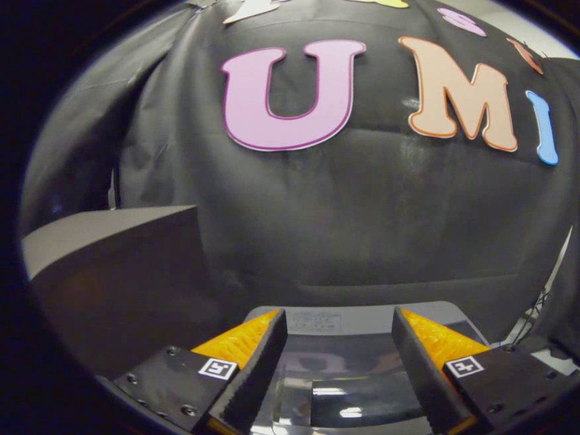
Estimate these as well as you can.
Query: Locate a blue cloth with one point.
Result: blue cloth not visible
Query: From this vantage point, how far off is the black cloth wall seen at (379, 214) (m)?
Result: roughly 0.390 meters
